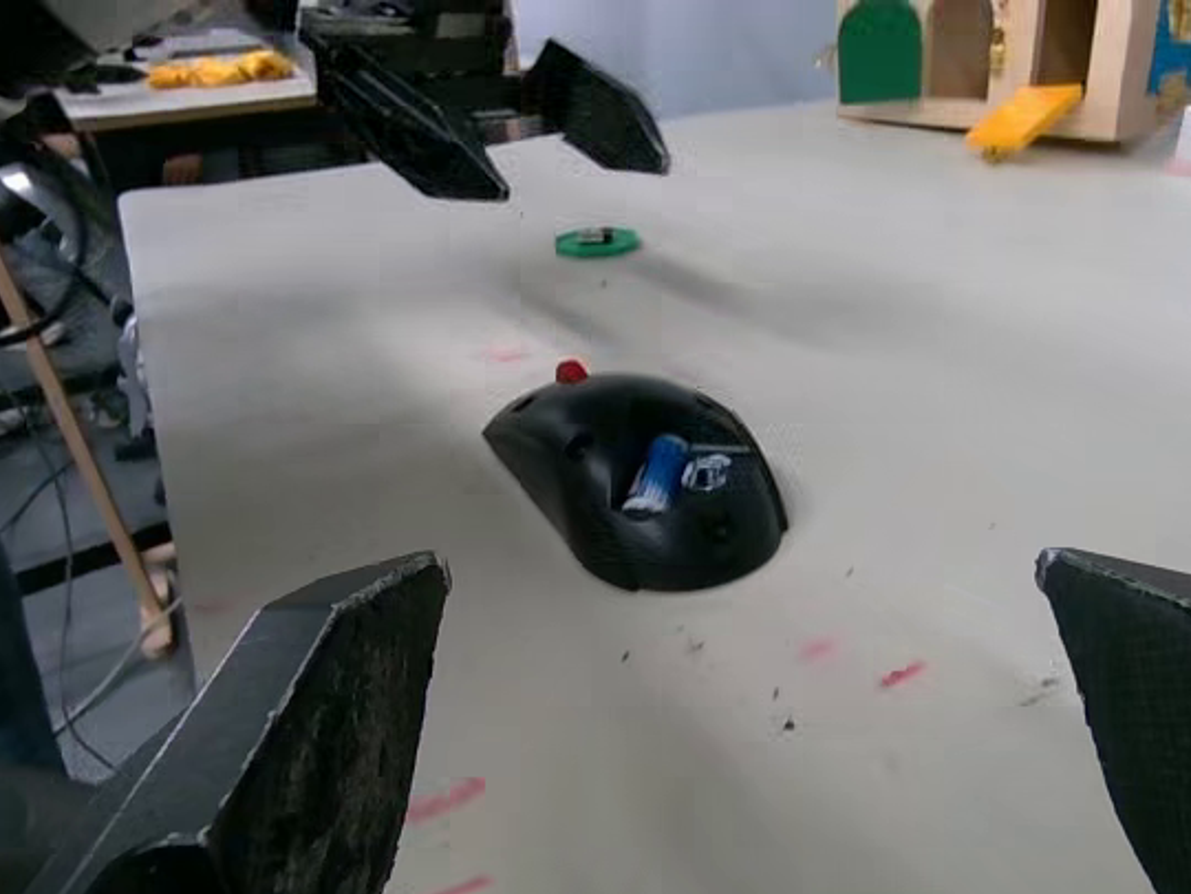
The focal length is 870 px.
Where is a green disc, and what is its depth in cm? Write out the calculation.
Position in the image: (589, 241)
Edge pixels: (556, 242), (640, 242)
Apparent size = 640 - 556 = 84 px
Actual size ≈ 4.7 cm
Depth = focal length * actual size / apparent size = 870 * 4.7 / 84 = 48.7 cm
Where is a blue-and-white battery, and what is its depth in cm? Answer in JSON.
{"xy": [658, 480], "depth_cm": 21.9}
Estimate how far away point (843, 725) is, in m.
0.174
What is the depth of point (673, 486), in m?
0.217
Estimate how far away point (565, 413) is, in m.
0.242
